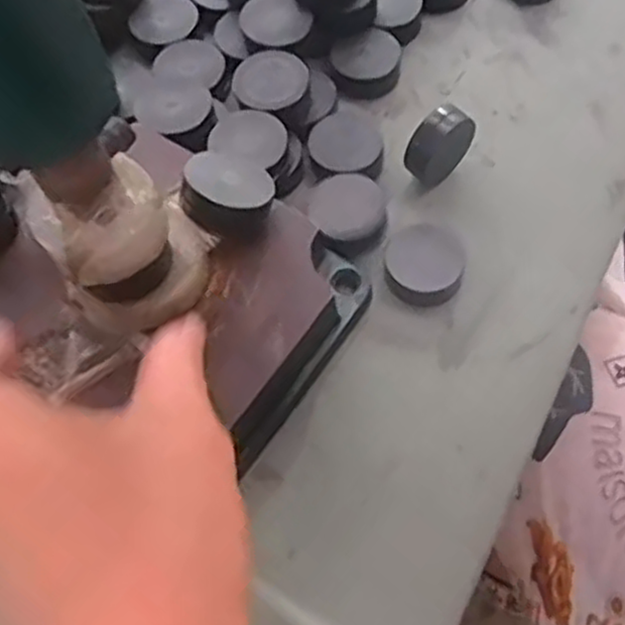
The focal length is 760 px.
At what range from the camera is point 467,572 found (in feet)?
0.857

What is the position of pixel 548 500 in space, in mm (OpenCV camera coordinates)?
(115, 92, 356)

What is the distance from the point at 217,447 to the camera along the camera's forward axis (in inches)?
8.20

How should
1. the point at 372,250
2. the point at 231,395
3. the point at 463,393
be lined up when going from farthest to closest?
1. the point at 372,250
2. the point at 463,393
3. the point at 231,395

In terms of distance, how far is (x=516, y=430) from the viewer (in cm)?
28.3

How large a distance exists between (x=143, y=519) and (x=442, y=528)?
12.7cm

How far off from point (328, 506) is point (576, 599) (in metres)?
0.165

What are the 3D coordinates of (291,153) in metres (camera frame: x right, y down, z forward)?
(-0.008, -0.068, 0.341)

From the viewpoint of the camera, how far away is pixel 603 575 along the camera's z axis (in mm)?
343

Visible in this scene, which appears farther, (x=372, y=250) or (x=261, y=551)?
(x=372, y=250)

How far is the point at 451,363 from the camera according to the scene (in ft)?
0.985

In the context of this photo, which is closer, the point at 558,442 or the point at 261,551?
the point at 261,551

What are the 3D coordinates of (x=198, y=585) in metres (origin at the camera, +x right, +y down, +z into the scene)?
(-0.027, 0.065, 0.181)

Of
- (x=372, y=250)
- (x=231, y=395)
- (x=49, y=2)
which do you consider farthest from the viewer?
(x=372, y=250)

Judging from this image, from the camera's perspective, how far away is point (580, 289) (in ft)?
1.026

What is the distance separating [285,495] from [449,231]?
0.439ft

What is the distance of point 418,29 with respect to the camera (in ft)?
1.279

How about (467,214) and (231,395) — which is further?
(467,214)

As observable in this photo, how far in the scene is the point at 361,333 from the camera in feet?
1.015

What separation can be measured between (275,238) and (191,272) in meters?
0.036

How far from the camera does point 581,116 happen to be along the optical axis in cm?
36.2

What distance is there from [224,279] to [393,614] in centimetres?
13.6

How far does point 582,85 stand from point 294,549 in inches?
10.25
